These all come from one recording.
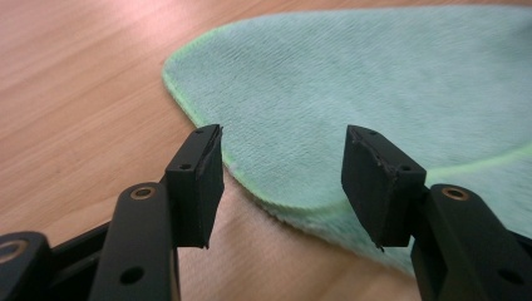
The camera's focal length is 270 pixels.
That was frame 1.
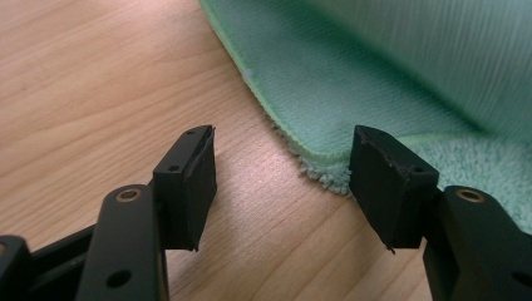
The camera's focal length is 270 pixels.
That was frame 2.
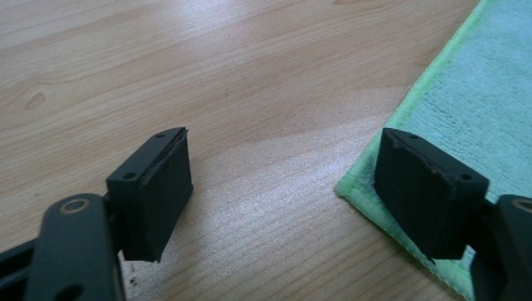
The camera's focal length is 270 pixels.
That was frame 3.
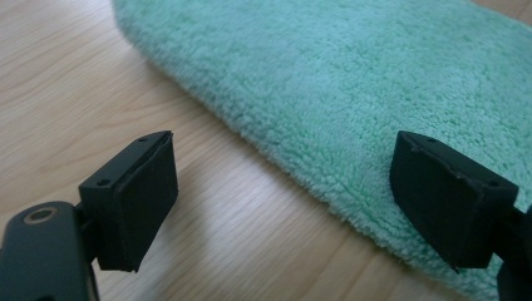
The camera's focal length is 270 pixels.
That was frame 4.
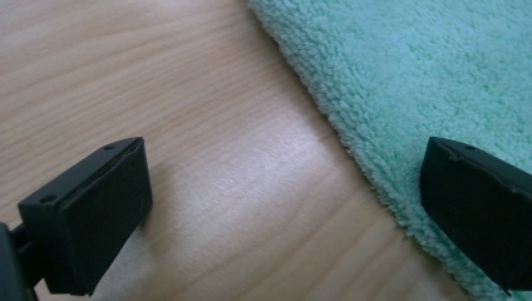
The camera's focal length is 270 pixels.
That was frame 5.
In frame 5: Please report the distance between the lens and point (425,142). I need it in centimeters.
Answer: 9.1
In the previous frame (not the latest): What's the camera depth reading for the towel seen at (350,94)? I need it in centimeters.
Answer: 10.4
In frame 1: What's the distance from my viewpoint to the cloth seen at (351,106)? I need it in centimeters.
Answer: 15.3
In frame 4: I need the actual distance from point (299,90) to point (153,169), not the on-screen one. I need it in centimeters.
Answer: 5.8
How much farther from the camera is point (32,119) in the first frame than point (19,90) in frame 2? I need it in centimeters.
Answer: 3.3
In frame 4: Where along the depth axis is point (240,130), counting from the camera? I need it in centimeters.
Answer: 10.5
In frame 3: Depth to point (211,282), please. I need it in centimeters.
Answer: 8.9
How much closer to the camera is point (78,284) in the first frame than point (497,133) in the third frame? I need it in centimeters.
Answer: 4.6
